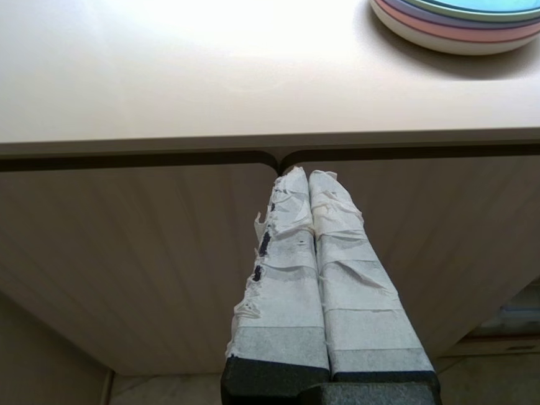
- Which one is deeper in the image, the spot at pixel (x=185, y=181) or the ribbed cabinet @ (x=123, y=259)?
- The ribbed cabinet @ (x=123, y=259), by depth.
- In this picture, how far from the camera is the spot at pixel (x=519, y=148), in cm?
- Roughly 40.0 cm.
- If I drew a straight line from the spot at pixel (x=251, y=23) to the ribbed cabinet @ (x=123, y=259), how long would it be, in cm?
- That's roughly 33.9 cm.
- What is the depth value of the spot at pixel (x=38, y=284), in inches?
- Its depth is about 23.5 in.
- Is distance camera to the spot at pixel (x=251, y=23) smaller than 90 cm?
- yes
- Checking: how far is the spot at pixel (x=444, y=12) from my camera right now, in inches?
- 14.7 in or so.
